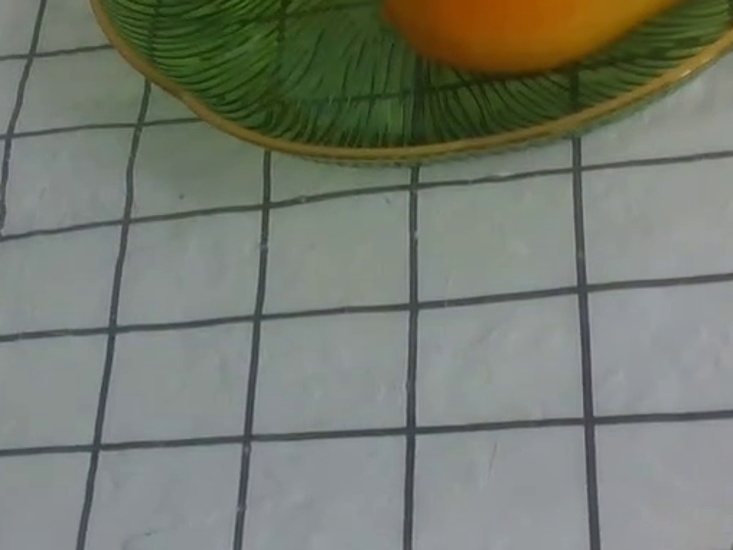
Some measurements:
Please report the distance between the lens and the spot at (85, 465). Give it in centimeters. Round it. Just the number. 38
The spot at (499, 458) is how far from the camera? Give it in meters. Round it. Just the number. 0.35
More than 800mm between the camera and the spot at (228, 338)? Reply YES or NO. NO
